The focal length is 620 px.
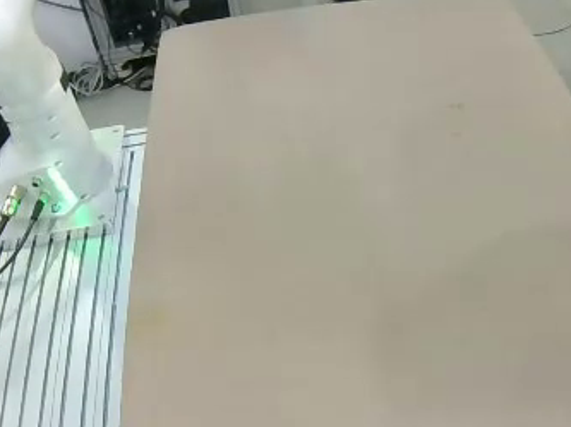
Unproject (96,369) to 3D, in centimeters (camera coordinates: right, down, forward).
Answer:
(-25.0, 20.1, 76.3)

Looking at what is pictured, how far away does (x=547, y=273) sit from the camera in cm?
61.6

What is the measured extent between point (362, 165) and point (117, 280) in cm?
38.7

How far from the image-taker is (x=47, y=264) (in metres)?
0.896

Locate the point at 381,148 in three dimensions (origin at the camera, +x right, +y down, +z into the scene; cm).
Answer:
(12.1, -8.4, 77.2)

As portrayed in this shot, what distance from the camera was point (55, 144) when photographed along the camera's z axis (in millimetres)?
901

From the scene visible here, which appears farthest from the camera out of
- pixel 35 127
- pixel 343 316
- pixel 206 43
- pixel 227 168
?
pixel 206 43

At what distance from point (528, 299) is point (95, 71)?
2408 millimetres

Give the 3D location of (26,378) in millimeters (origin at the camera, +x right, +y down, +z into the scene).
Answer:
(-356, 216, 765)

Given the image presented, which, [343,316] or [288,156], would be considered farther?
[288,156]

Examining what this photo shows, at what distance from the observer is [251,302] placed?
63.7 cm

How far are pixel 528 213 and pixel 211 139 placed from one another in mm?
421

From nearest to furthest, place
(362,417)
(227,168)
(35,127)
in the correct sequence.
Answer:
(362,417), (227,168), (35,127)

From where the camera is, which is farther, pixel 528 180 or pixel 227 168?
pixel 227 168

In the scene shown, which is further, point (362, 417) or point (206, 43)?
point (206, 43)

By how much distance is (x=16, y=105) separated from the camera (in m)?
0.819

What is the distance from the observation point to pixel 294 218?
709mm

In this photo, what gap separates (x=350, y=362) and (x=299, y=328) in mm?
66

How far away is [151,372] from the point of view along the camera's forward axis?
1.946 feet

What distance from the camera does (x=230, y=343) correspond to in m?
0.606

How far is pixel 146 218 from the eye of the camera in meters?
0.740

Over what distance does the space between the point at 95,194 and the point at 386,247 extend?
52.8 cm

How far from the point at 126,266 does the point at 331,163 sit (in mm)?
341
